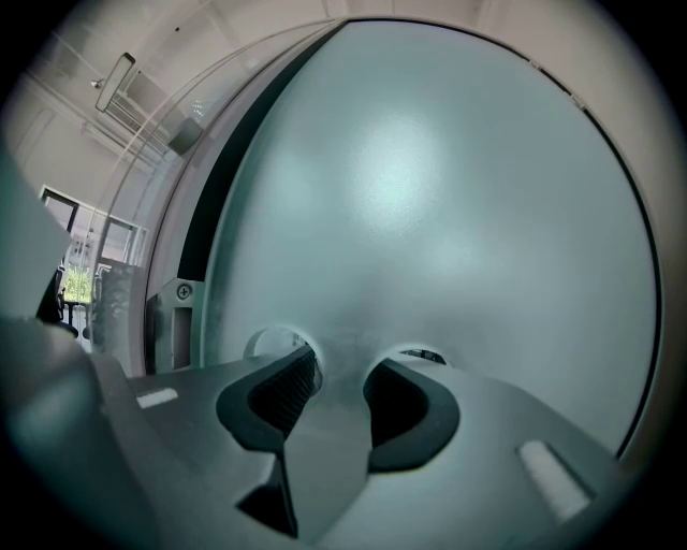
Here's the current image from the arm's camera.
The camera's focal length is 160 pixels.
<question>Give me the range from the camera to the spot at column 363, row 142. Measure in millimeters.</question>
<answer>104</answer>
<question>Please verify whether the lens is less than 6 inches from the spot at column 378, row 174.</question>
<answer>yes</answer>
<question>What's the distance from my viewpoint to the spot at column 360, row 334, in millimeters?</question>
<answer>98</answer>
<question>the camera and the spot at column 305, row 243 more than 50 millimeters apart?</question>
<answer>yes</answer>
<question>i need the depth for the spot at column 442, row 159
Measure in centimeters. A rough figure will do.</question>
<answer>10</answer>
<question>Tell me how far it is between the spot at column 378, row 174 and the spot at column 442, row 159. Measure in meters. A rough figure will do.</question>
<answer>0.05</answer>
